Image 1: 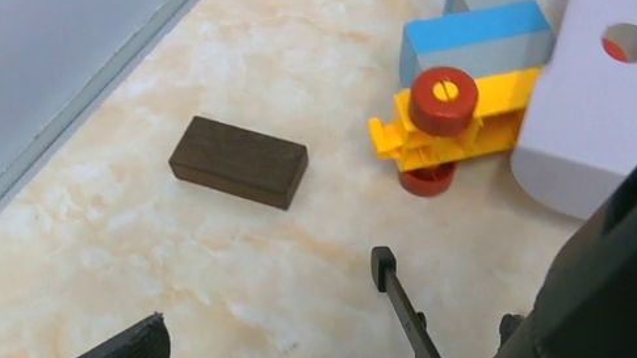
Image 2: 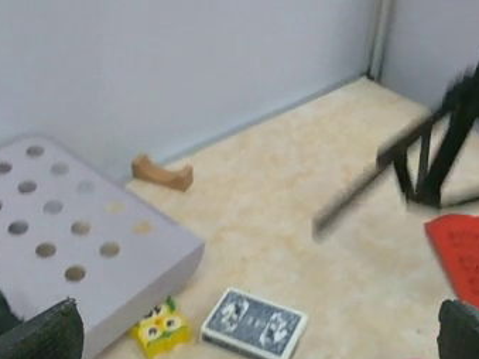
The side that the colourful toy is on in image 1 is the right.
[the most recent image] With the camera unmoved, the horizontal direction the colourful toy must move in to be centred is right.
